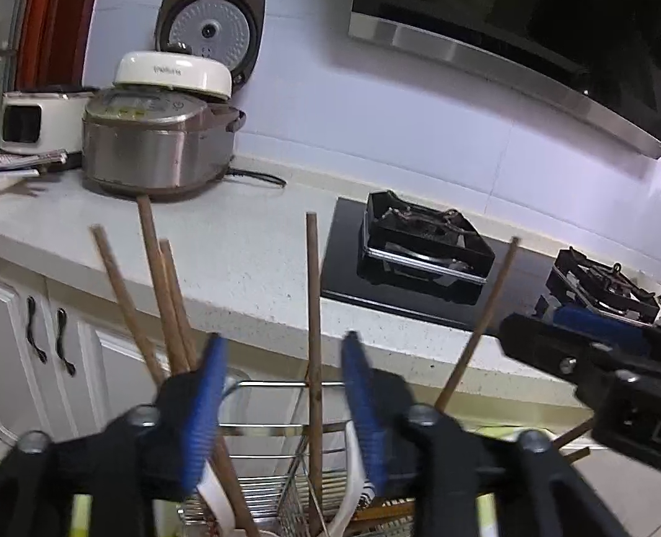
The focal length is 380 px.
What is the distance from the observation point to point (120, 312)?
0.423 meters

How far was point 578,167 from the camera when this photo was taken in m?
0.843

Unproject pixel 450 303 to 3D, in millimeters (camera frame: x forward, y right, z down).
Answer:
(498, 162, 48)

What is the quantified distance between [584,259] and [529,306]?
0.306m

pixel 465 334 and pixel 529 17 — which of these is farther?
pixel 529 17

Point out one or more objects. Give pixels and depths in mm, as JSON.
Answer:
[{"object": "rounded brushed-metal rice cooker", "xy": [155, 140], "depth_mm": 525}, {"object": "slim round wooden chopstick", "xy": [314, 338], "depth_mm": 188}, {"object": "pale speckled stone desk", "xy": [235, 250], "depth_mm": 496}]

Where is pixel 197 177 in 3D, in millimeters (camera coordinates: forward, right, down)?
(624, -229, -159)

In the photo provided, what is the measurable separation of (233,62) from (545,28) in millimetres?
690

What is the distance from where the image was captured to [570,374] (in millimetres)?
118

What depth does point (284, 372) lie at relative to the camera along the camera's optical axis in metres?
0.431

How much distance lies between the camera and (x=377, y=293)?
47.4 centimetres

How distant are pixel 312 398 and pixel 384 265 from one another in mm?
380

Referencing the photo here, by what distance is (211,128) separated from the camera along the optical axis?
1.978ft

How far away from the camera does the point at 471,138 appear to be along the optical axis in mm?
844

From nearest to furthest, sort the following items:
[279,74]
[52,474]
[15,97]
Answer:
[52,474] → [15,97] → [279,74]

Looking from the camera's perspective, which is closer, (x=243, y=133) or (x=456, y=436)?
(x=456, y=436)

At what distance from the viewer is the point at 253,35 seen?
72.0 centimetres

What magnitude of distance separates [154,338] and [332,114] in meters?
0.649
